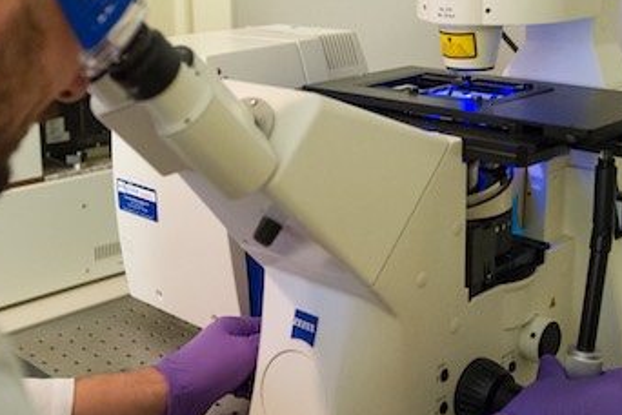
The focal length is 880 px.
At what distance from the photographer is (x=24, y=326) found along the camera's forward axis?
144cm

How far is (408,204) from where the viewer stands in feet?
2.97

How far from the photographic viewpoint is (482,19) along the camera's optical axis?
111 cm

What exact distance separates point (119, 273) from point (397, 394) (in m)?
1.04

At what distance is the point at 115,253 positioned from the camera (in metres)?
1.83

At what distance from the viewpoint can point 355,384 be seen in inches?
36.3

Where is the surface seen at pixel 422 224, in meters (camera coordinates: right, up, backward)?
(0.11, -0.02, -0.92)

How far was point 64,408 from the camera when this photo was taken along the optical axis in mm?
1031

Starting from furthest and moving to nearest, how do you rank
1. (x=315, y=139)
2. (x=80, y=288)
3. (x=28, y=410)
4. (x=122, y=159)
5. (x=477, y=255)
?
1. (x=80, y=288)
2. (x=122, y=159)
3. (x=477, y=255)
4. (x=315, y=139)
5. (x=28, y=410)

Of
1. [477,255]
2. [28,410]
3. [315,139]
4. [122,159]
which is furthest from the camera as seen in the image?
[122,159]

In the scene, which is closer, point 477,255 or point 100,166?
point 477,255

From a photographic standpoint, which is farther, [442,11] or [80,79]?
[442,11]

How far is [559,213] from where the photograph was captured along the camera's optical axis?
3.86 feet

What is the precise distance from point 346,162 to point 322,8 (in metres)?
1.42

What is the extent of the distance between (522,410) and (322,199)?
12.4 inches

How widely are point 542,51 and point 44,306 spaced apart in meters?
1.03

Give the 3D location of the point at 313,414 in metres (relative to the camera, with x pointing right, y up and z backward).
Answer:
(0.00, -0.21, -0.94)

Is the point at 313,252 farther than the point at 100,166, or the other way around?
the point at 100,166

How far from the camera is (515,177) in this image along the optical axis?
113 cm

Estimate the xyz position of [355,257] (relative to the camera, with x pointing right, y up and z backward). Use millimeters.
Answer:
(42, -47, -861)

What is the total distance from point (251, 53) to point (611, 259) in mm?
555

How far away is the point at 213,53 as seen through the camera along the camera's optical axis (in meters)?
1.23

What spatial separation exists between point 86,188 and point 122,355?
1.72ft
